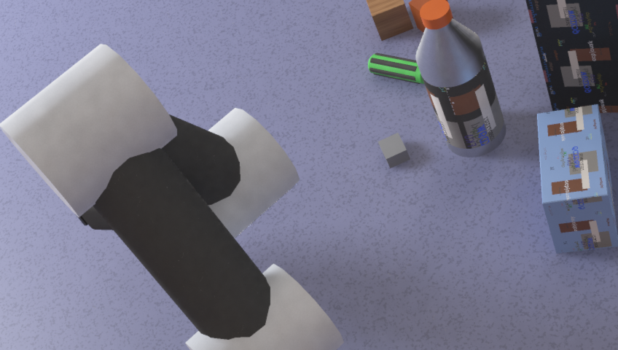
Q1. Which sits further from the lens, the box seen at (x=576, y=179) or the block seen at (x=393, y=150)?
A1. The block.

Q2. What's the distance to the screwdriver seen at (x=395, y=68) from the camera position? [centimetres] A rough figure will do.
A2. 123 cm.

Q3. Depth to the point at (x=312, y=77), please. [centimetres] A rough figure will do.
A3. 130 cm.

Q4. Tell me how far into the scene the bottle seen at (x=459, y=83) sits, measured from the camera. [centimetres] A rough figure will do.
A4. 105 cm.

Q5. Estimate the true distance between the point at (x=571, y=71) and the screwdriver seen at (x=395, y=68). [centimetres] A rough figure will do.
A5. 23 cm.

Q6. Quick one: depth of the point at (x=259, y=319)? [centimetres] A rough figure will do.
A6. 82 cm.

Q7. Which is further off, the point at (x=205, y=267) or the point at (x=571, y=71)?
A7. The point at (x=571, y=71).

